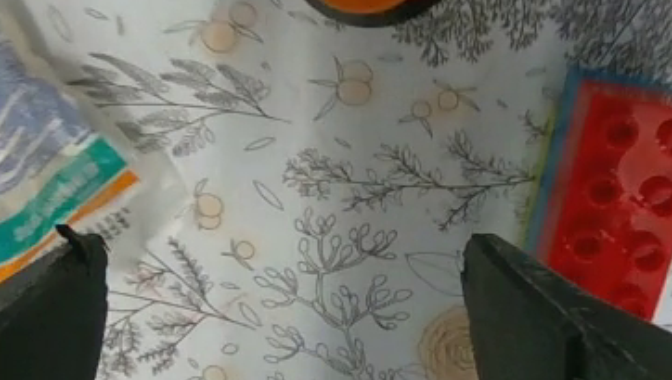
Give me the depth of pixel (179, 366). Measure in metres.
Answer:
0.307 m, roughly.
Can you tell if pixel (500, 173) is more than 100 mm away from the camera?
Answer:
Yes.
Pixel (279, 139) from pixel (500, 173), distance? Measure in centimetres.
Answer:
Approximately 7.4 cm.
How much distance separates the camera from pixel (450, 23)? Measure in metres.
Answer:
It's roughly 0.252 m from the lens.
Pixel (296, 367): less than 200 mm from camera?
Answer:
No.
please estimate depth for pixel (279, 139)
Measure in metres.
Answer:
Roughly 0.272 m.
